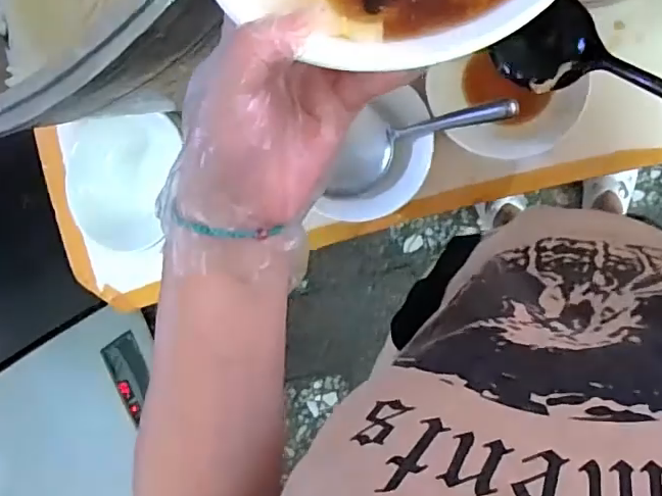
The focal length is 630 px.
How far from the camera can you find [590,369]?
0.732ft

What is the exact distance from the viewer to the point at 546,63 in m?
0.502

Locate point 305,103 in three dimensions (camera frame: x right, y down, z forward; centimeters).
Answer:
(-1.5, -6.7, 28.8)

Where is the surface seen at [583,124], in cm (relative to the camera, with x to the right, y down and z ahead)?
(26.9, -14.4, 65.0)

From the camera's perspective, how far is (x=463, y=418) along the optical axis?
218 mm

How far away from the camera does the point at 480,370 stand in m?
0.237

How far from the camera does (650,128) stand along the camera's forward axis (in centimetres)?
65.1

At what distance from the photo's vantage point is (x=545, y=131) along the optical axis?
0.669 metres

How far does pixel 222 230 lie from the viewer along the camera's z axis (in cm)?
28.3

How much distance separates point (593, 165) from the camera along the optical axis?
68.9 centimetres

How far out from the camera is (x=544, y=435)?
0.203 meters
